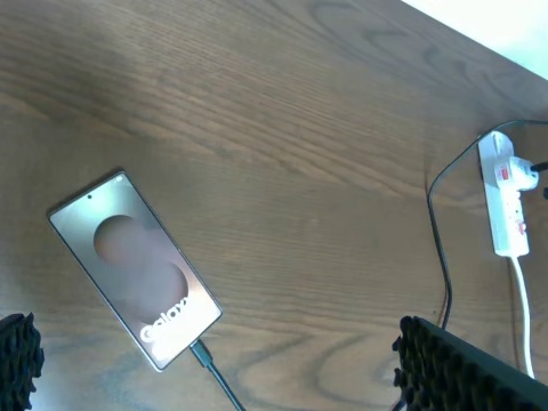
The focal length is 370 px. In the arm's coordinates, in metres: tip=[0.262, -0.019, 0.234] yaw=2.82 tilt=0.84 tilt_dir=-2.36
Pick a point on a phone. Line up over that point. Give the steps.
Phone: pixel (106, 224)
Where the gripper would land: (89, 316)
Gap right in the image: about 0.006 m
Gap up in the image: about 0.078 m
Image right, in the arm's axes = (cos(yaw), sin(yaw)) = (cos(2.82), sin(2.82)) = (-0.949, 0.316)
Image up, in the arm's axes = (-sin(yaw), cos(yaw)) = (-0.316, -0.949)
Move = gap right * image right + gap up * image up = 0.006 * (-0.949, 0.316) + 0.078 * (-0.316, -0.949) = (-0.030, -0.072) m
Goal = tip + move = (0.262, -0.019) + (-0.030, -0.072) = (0.232, -0.091) m
Length of the move = sqrt((-0.030)^2 + (-0.072)^2) = 0.078 m
Lined up to begin with (within 0.02 m)? 0.078 >= 0.02, so no
